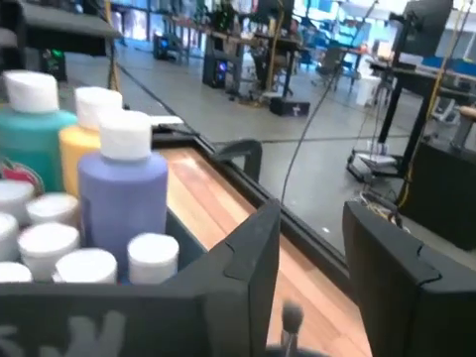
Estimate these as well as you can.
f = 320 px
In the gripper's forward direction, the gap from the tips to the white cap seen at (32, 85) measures 12.1 cm.
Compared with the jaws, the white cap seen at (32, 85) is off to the left.
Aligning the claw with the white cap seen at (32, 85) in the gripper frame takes 17.7 cm to the left and 4.0 cm up.
